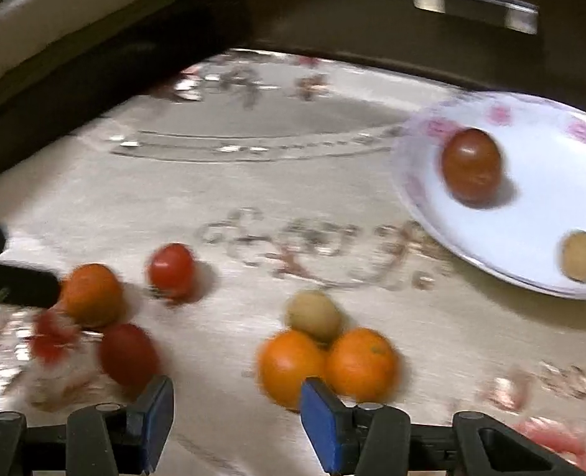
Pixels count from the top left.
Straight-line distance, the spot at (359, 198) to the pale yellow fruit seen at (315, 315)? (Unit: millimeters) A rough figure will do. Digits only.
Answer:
105
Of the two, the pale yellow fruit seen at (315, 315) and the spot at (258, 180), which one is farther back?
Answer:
spot at (258, 180)
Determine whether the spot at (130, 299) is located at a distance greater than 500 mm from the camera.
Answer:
no
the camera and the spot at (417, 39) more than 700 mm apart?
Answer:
no
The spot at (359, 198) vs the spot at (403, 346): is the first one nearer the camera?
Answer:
no
